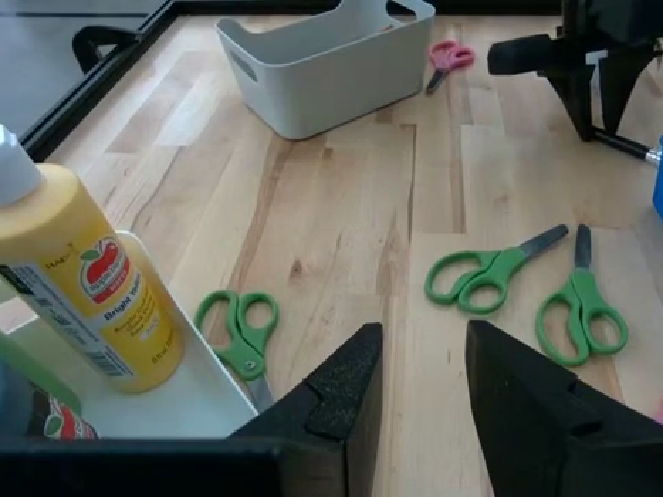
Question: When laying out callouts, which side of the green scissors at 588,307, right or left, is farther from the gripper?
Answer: right

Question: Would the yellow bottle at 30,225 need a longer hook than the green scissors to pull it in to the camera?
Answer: no

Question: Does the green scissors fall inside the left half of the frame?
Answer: no

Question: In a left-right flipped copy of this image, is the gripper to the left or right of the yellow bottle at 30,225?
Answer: left

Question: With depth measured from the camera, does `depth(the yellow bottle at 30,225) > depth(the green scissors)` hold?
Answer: no

